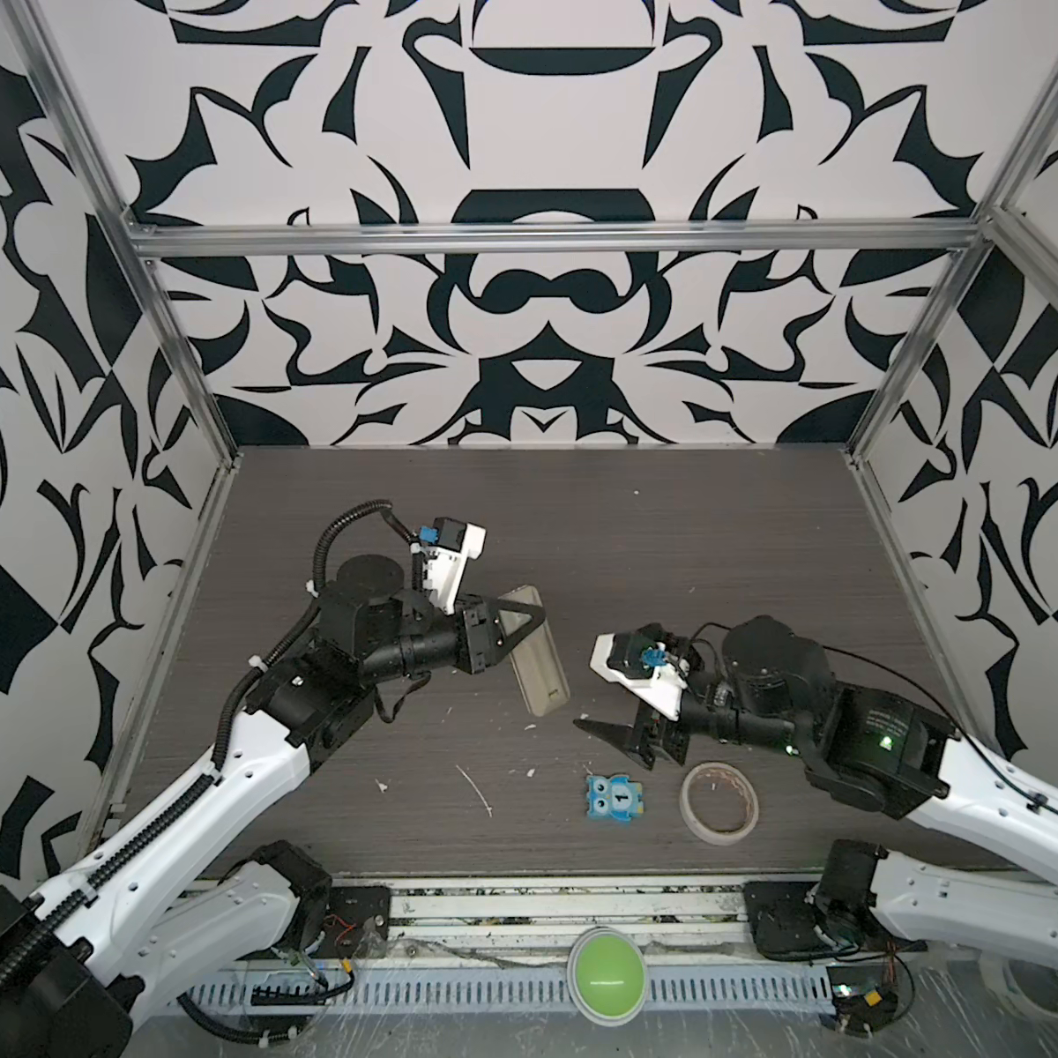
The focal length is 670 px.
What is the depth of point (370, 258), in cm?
98.8
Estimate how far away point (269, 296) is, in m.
1.031
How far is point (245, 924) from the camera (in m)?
0.570
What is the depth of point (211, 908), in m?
0.562
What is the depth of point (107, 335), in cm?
94.8
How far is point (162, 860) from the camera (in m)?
0.438
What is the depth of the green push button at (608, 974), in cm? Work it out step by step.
Physical size ≈ 8.7 cm
Endpoints: (566, 974), (649, 974)
Size in the image = 649 - 566 = 83 px
Depth = focal length · physical size / size in the image = 670 · 8.7 / 83 = 70.2 cm
